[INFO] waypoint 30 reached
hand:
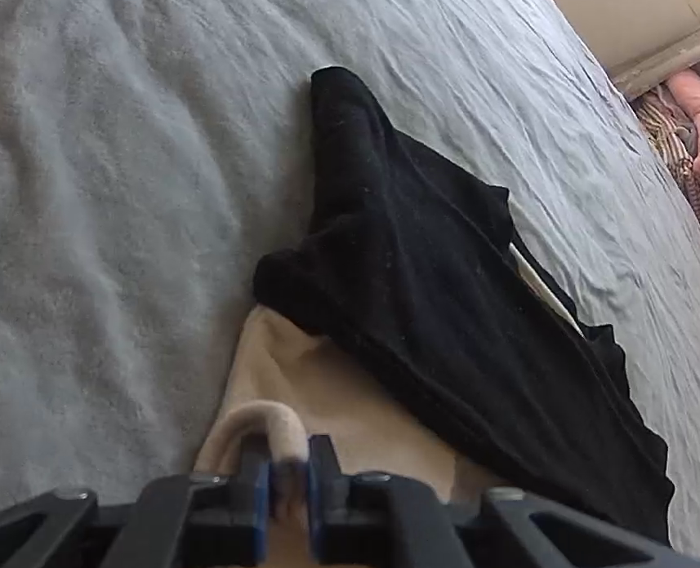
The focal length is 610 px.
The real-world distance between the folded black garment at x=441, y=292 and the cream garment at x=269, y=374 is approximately 11.1 cm.
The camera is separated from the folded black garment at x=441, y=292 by 26.8 cm.
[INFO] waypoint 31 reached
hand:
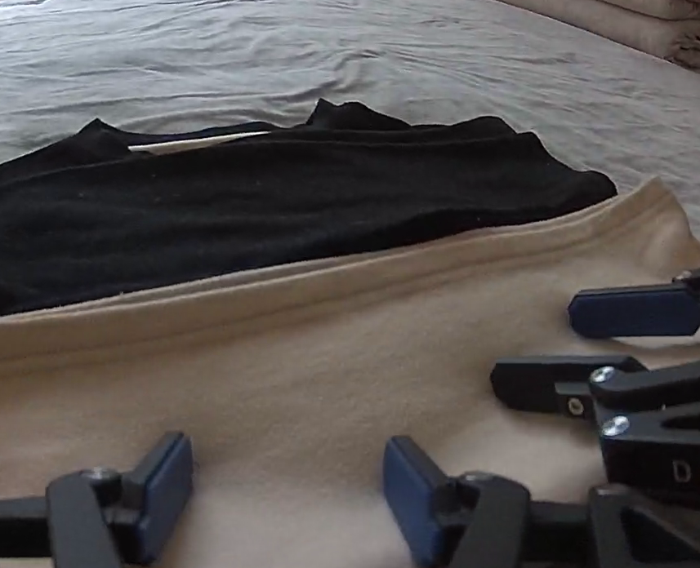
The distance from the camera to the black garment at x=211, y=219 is 25.2 cm.
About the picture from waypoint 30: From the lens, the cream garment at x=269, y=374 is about 18.1 cm away.
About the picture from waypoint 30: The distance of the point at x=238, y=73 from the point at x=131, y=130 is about 7.1 cm.
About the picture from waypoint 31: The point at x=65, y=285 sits 19.8 cm from the camera.
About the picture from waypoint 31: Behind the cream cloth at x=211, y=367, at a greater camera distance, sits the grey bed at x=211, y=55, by 38.8 cm.
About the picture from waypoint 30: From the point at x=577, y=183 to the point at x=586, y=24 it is 208.6 cm.
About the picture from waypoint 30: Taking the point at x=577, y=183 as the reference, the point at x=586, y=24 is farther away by 166.7 cm.
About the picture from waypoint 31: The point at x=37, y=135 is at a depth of 34.1 cm.
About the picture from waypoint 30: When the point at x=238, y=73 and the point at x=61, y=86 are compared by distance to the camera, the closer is the point at x=61, y=86.
